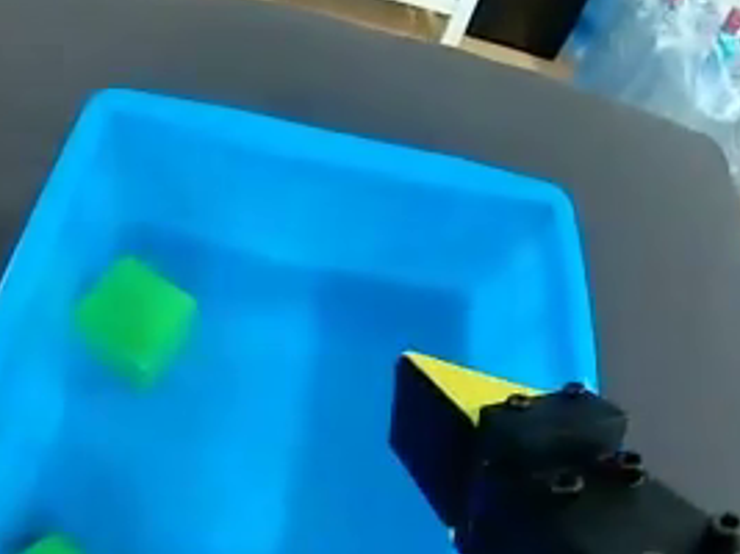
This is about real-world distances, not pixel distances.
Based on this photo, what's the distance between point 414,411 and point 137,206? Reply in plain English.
Point 137,206 lies at a distance from point 414,411 of about 5.6 in.

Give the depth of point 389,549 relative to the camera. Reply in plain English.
From where the picture was taken, point 389,549 is about 7.7 in away.

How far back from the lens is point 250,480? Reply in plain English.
The camera is separated from point 250,480 by 7.5 in.

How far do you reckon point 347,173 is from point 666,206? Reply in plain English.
The real-world distance between point 347,173 and point 666,206 is approximately 9.7 in.

